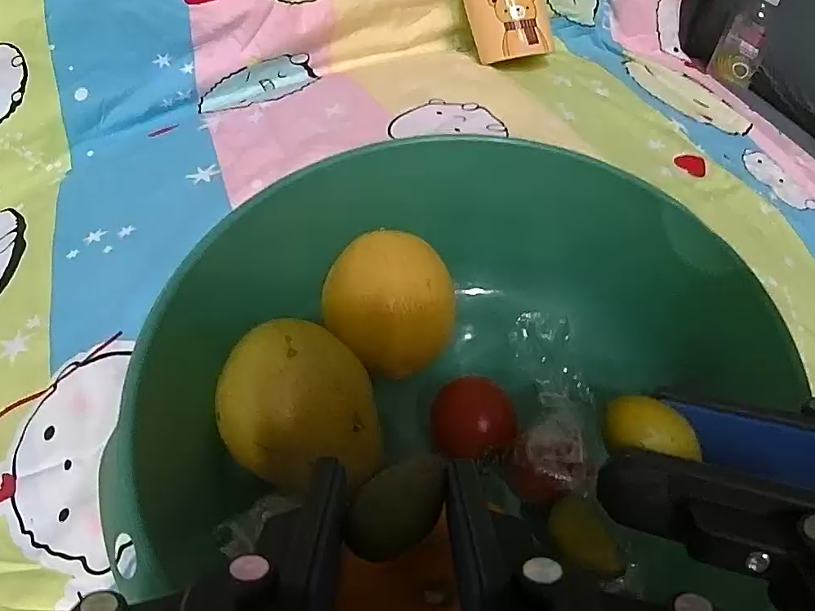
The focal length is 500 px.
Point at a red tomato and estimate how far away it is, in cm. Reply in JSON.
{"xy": [474, 421], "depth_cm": 17.3}
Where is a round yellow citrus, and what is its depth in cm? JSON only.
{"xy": [388, 292], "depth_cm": 17.6}
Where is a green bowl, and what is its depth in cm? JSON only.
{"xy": [532, 229], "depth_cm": 19.7}
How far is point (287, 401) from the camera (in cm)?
14.5
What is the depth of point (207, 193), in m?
0.275
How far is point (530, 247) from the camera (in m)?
0.202
